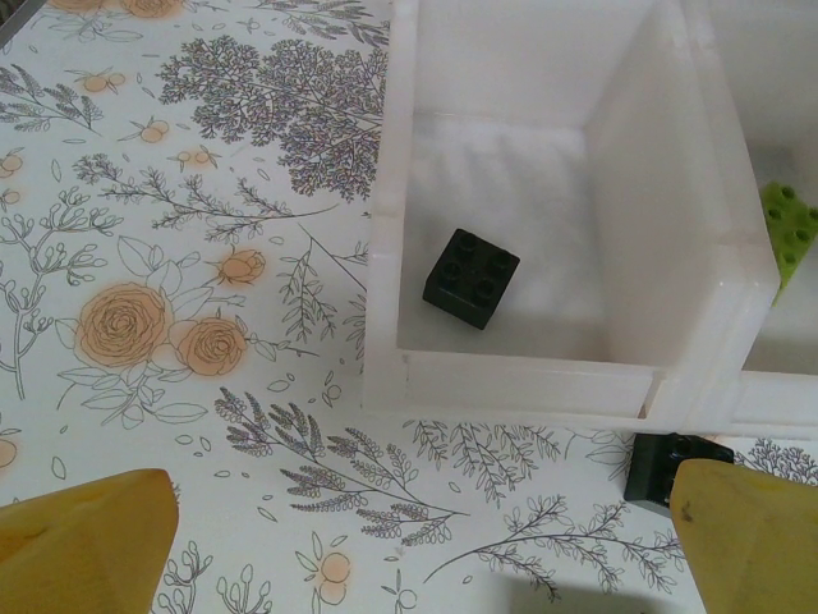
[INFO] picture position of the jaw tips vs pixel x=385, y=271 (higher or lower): Lower.
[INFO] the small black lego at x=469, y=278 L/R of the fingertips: Right.
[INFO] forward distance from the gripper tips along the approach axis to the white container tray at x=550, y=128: 22 centimeters.
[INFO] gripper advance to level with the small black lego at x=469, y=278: 13 centimeters.
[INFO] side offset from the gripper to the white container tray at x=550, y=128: Right 7 centimeters.
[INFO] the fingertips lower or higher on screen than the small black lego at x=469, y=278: Lower.
